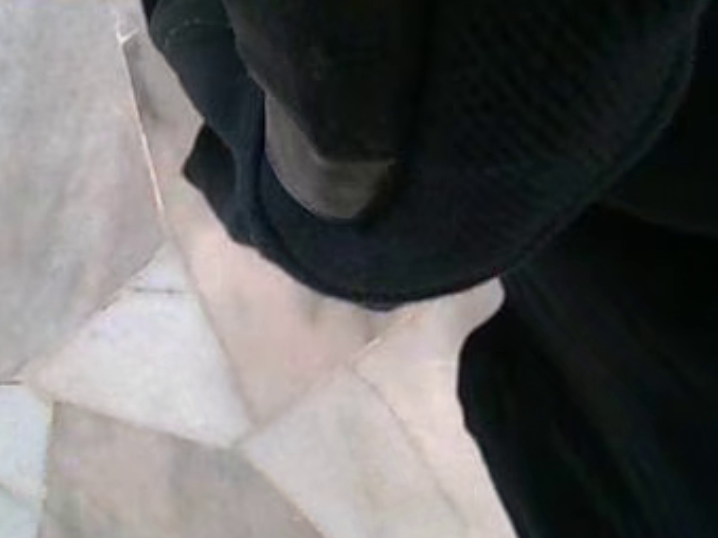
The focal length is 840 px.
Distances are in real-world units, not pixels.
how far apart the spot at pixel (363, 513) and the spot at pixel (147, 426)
Roughly 21.5cm
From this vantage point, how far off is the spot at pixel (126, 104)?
Roughly 65.2cm
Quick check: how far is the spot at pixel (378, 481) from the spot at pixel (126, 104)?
Roughly 40.1cm
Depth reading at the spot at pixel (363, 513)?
Roughly 79.4cm
